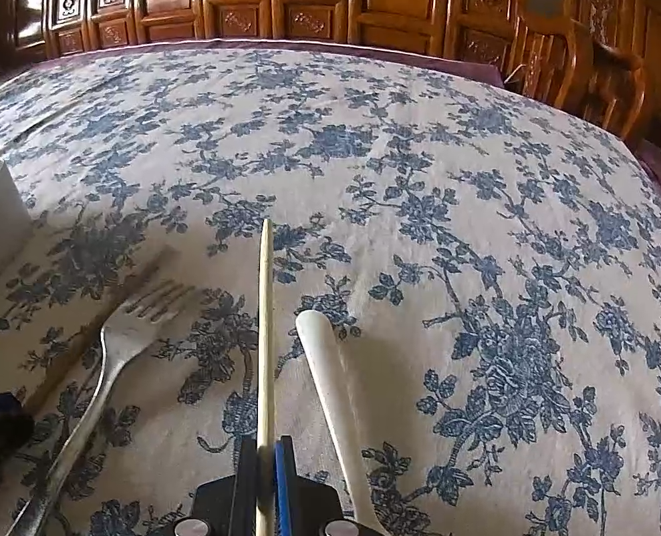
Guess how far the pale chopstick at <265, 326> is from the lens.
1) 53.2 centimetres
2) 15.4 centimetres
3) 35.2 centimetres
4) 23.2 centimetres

2

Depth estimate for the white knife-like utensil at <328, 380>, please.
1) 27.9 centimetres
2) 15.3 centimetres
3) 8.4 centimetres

2

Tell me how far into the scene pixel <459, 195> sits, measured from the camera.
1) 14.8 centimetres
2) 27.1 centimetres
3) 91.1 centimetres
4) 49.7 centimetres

2

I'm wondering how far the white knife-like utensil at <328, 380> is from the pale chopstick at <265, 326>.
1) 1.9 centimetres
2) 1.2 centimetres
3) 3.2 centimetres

3

